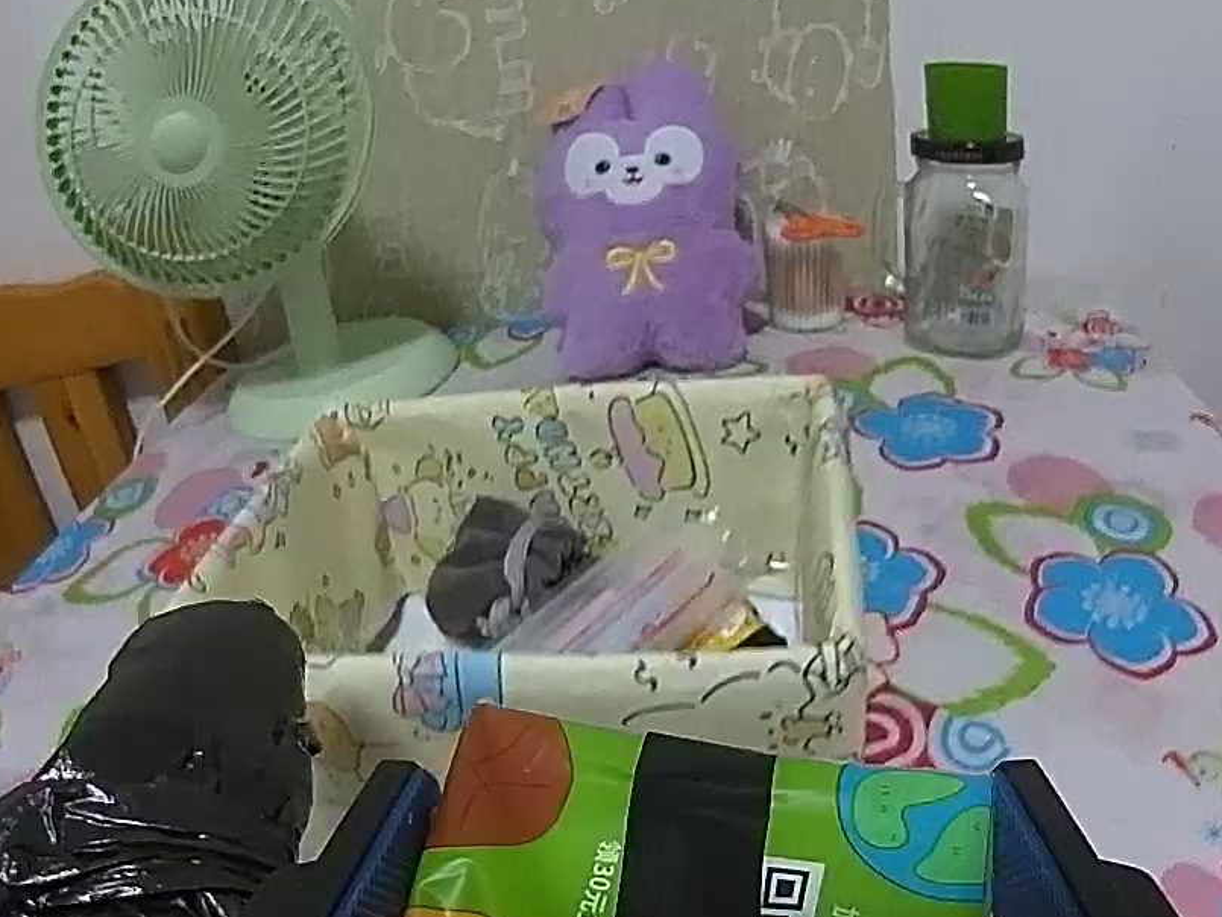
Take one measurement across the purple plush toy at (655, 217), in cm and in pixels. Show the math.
Real size ≈ 12.6 cm
Opposite edges: (542, 228), (733, 210)
Size in the image = √((733 - 542)² + (228 - 210)²) = 192 px
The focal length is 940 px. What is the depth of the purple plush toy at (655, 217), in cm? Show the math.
Distance = focal length × real size / size in the image = 940 × 12.6 / 192 = 61.7 cm
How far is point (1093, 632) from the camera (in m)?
0.346
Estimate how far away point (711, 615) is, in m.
0.306
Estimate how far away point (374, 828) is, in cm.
9.7
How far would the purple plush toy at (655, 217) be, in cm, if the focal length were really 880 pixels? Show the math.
Distance = focal length × real size / size in the image = 880 × 12.6 / 192 = 57.8 cm
